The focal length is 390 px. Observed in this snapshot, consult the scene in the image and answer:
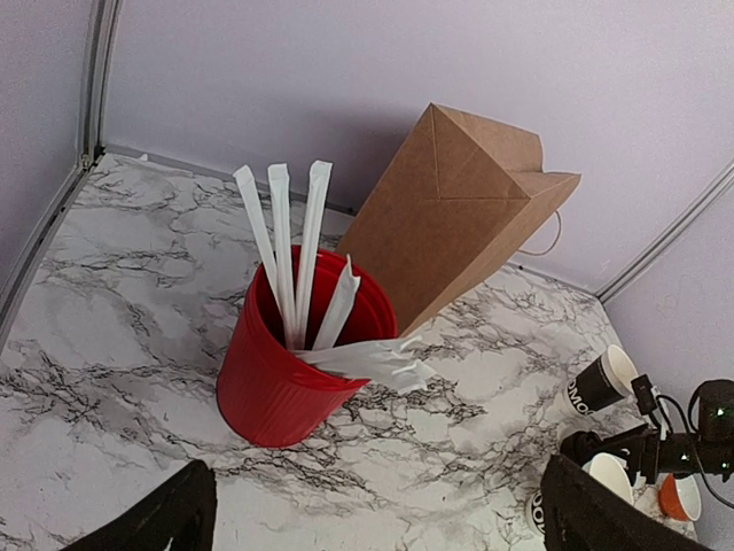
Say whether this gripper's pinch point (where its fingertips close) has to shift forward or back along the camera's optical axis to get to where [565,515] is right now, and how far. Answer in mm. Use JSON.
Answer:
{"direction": "back", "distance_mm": 17}

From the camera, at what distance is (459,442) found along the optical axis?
420 millimetres

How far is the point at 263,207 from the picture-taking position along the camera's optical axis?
0.524 metres

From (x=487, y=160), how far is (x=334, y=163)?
1.077 ft

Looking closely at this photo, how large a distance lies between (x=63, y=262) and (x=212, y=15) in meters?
0.334

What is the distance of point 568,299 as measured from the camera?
0.809 metres

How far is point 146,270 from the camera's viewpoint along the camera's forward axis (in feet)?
1.212

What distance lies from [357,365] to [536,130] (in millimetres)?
535

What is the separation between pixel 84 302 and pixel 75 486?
17.9cm

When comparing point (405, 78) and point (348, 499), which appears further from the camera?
point (405, 78)

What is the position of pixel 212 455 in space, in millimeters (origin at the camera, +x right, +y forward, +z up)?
(-138, 291, -147)

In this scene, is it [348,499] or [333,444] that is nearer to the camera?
[348,499]

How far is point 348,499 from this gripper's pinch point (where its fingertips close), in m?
0.272

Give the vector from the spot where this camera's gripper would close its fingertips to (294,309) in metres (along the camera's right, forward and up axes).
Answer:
(-0.059, 0.183, 0.034)

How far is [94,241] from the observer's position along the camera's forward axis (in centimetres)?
35.5

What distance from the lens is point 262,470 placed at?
0.304m

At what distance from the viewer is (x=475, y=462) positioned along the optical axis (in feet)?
1.351

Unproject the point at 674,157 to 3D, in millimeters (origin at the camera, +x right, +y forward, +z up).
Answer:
(634, 617, 264)

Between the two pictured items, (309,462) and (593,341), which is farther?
(593,341)

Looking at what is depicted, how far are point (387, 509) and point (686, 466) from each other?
1.284 ft

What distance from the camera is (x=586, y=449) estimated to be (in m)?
0.454

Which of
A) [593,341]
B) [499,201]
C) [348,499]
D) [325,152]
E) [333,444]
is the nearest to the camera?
[499,201]

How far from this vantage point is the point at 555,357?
2.072 ft

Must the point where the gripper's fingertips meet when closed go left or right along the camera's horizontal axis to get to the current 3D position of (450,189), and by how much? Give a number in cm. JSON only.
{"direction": "right", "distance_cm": 6.3}

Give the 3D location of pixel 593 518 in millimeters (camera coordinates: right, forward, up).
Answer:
(47, 63, -50)

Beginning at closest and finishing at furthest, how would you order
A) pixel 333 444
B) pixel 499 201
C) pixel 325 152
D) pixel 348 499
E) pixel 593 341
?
pixel 499 201, pixel 348 499, pixel 333 444, pixel 325 152, pixel 593 341

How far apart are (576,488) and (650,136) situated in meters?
0.772
